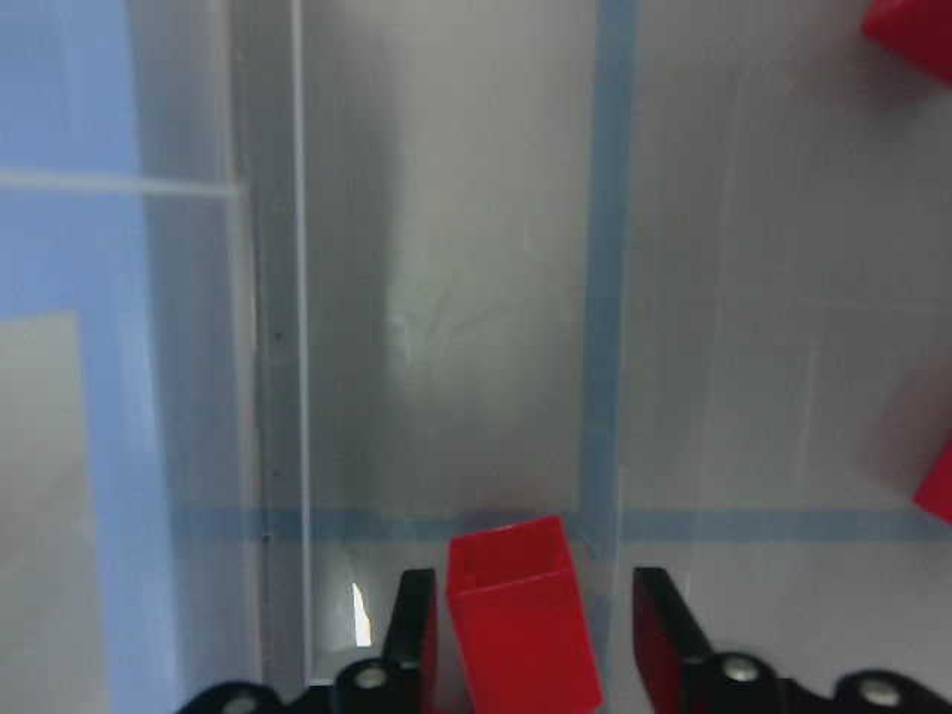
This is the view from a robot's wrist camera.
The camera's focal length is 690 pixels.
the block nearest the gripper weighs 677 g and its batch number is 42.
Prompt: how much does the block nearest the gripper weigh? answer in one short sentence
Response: it weighs 677 g.

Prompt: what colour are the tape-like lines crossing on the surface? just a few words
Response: blue

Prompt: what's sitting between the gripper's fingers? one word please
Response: block

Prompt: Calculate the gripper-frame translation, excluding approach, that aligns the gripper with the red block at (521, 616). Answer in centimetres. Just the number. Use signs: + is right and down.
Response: [-0.3, 0.4]

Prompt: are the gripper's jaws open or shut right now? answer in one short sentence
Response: the gripper's jaws are open.

